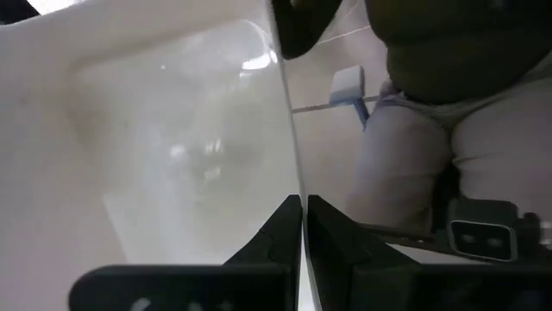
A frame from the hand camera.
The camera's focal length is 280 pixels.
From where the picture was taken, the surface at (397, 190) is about 66 centimeters away.
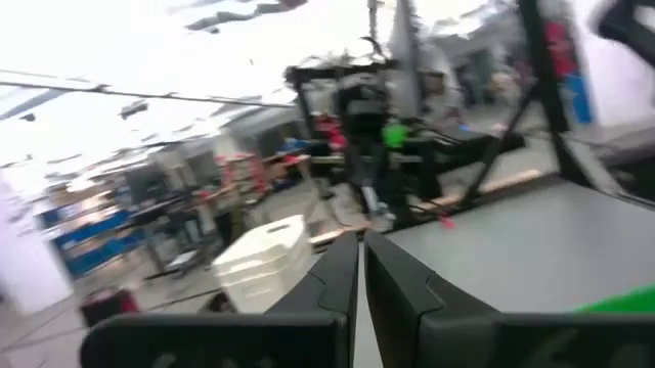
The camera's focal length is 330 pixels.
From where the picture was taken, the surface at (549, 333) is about 4 centimeters away.
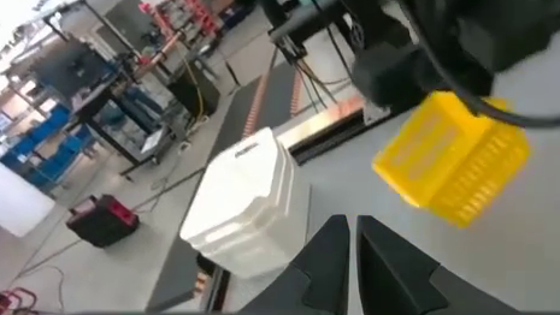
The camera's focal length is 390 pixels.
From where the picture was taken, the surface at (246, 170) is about 64 centimeters away.
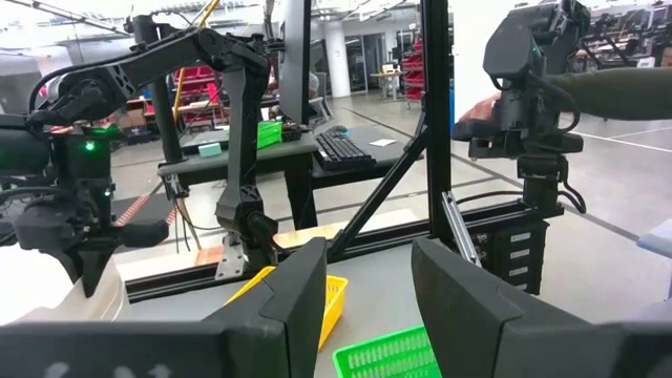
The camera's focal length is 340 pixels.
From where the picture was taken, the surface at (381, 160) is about 104 centimeters away.
